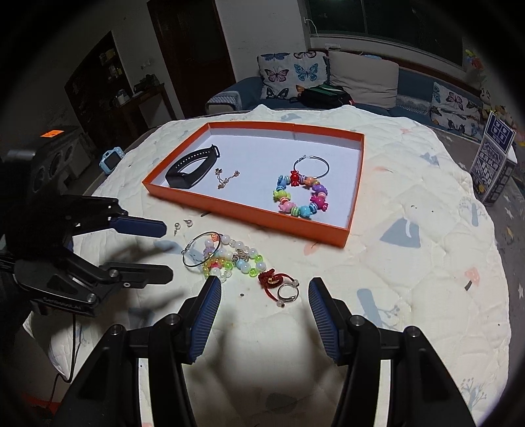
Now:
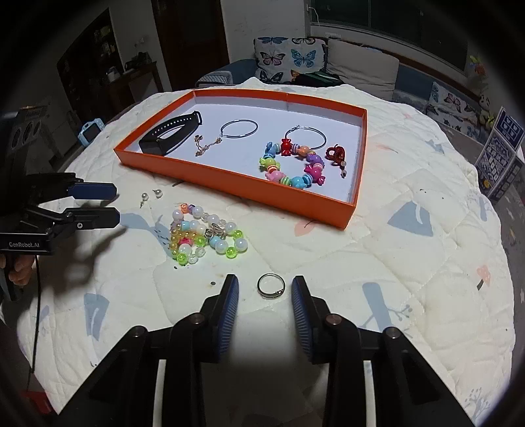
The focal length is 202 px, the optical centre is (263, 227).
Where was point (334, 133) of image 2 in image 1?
[336, 159]
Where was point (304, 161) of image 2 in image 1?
[310, 190]
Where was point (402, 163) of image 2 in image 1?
[396, 182]
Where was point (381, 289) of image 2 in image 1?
[372, 293]
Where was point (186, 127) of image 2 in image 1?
[206, 161]
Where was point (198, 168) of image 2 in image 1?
[223, 203]
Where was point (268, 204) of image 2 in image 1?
[282, 230]
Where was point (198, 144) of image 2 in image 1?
[218, 177]
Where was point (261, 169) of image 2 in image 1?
[275, 200]
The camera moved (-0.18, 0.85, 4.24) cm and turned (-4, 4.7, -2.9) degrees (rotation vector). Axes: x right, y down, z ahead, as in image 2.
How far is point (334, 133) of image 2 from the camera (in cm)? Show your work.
Match in image 1: (336, 159)
Lens distortion: too large to triangulate
Depth by eye ≈ 22.5 cm
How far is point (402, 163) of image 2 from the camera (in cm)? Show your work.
Match in image 1: (396, 182)
Lens distortion: too large to triangulate
Depth by eye ≈ 18.6 cm
